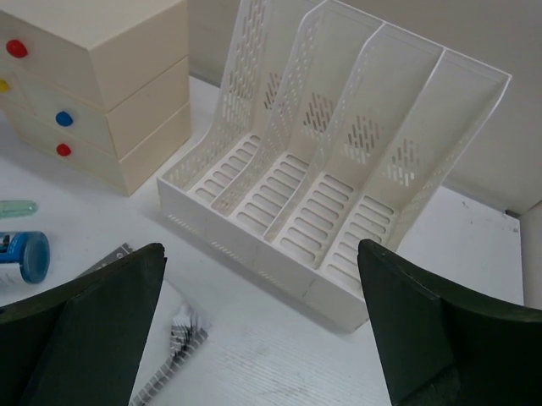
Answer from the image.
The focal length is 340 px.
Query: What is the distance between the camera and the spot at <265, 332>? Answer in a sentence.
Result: The depth of the spot at <265, 332> is 43.2 cm.
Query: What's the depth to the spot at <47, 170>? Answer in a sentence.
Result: The distance between the lens and the spot at <47, 170> is 52.2 cm.
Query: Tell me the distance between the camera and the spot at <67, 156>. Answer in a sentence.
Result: From the viewpoint of this photo, the spot at <67, 156> is 51.8 cm away.
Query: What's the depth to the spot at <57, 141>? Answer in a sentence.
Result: The depth of the spot at <57, 141> is 49.8 cm.
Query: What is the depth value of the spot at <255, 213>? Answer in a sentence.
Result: Relative to the camera, the spot at <255, 213> sits at a depth of 53.6 cm.
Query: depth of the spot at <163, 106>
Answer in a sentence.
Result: The estimated depth of the spot at <163, 106> from the camera is 49.1 cm.
